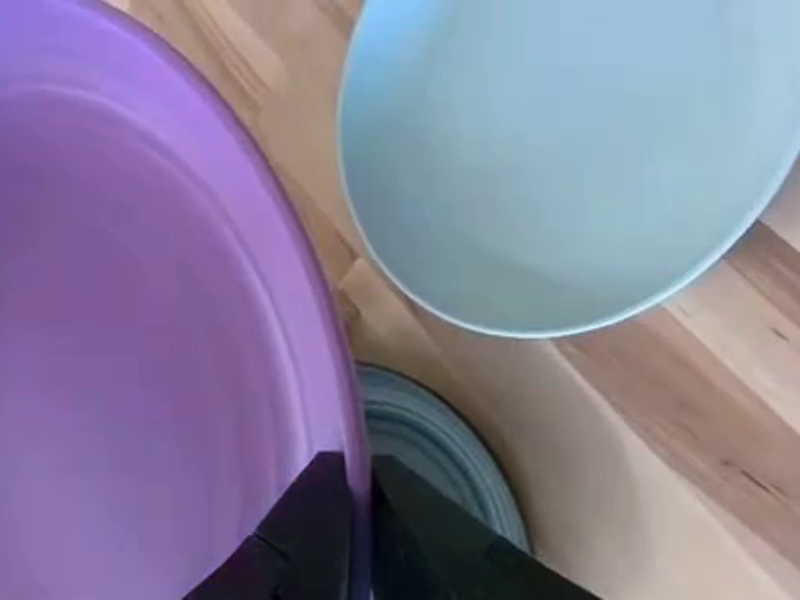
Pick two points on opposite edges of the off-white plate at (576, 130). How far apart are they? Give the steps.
Real size ≈ 18.7 cm
Edges: (343, 168), (788, 168)
Size in the image = 788 - 343 = 445 px
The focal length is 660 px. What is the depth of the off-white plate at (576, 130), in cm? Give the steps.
Depth = focal length · real size / size in the image = 660 · 18.7 / 445 = 27.7 cm
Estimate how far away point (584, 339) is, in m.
0.28
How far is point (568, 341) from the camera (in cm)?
28.9
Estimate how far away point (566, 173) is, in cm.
27.9
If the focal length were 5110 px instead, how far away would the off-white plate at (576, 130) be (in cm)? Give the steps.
Depth = focal length · real size / size in the image = 5110 · 18.7 / 445 = 214.7 cm
